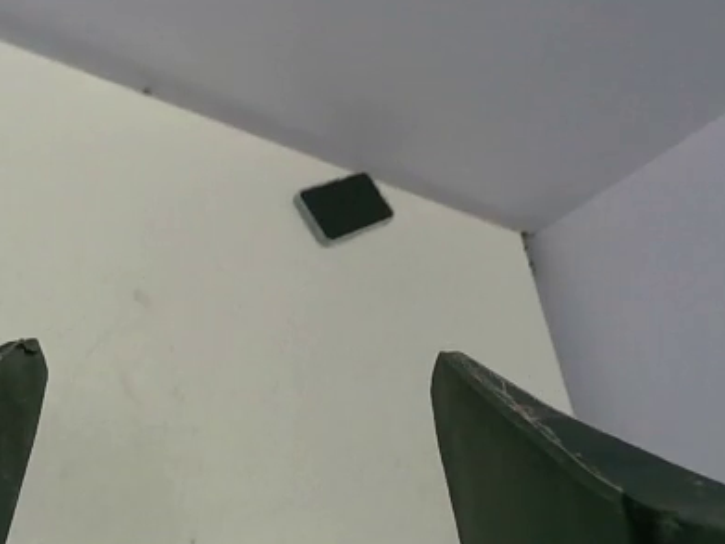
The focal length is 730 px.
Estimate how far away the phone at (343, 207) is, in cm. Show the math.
True size ≈ 7.3 cm
Edge pixels: (332, 181), (355, 234)
Apparent size = √((355 − 332)² + (234 − 181)²) = 58 px
Depth = focal length × true size / apparent size = 730 × 7.3 / 58 = 91.9 cm
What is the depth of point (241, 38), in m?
0.782
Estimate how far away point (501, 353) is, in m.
0.932
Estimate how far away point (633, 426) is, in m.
0.938
